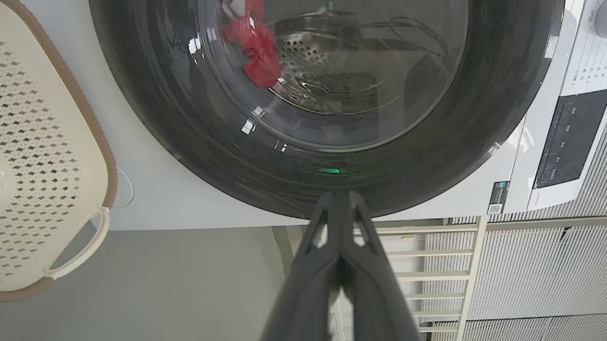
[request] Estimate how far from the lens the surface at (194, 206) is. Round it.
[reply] 2 feet
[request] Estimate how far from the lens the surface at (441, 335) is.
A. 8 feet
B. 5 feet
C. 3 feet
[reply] A.
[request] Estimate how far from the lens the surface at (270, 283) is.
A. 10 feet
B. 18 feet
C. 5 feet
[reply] C.
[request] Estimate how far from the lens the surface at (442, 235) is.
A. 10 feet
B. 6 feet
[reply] B.
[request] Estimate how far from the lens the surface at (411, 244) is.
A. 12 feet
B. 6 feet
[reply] B.
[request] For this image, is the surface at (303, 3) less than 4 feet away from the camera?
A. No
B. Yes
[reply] B.
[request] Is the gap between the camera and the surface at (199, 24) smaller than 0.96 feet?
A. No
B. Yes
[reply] A.
